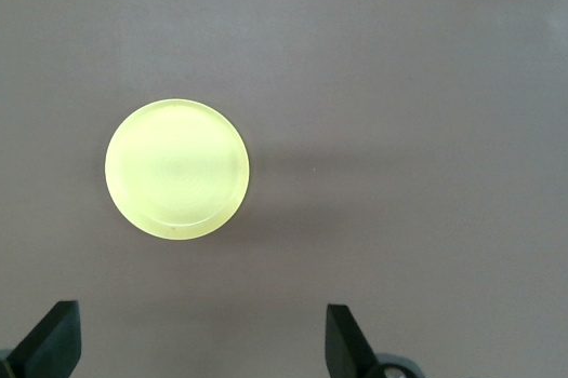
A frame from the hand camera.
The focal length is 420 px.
What's the approach-axis offset to the yellow plate @ [177, 158] from the fingertips, in cm? Round it. Say it as you would aloud. Answer: forty centimetres
Is the yellow plate @ [177, 158] on the left or right of the gripper as seen in the photo? Answer: left
